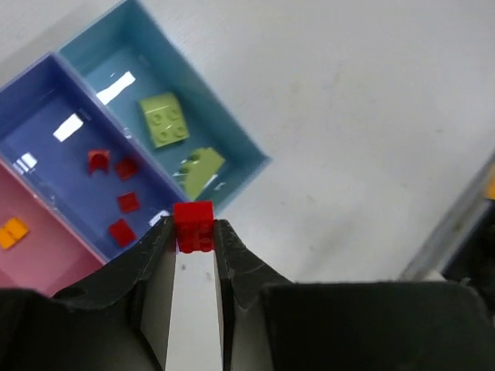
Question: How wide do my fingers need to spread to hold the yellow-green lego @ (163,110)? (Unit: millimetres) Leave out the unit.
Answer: 32

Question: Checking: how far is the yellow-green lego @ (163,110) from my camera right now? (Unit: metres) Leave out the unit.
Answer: 0.314

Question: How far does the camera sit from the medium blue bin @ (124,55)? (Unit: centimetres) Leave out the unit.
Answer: 32.3

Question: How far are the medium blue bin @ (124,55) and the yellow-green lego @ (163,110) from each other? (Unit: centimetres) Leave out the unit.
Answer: 6.4

